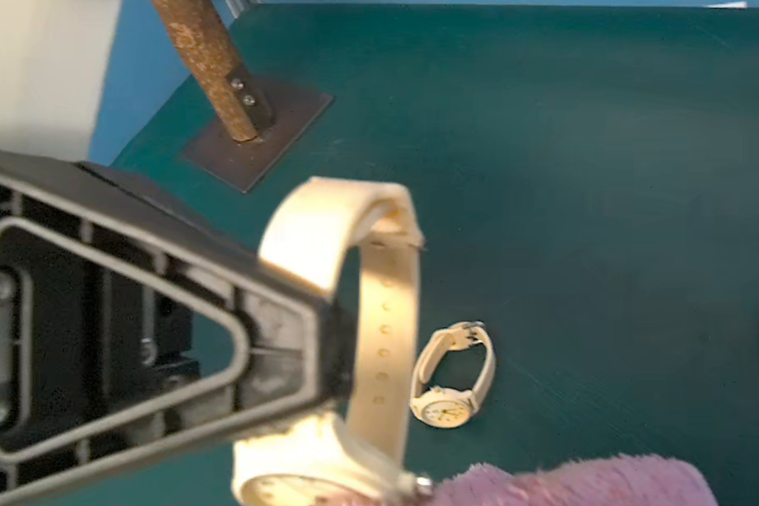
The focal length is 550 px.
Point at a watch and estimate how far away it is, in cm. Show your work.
Position in the image: (441, 405)
Endpoints: (438, 427), (468, 321)
Size in pixels = sqrt((468 - 438)**2 + (427 - 321)**2) = 110 px
Real size ~ 7.1 cm
Depth = focal length * real size / size in pixels = 550 * 7.1 / 110 = 35.5 cm
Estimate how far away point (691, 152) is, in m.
0.413
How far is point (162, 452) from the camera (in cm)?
10.5
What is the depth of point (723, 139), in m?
0.409
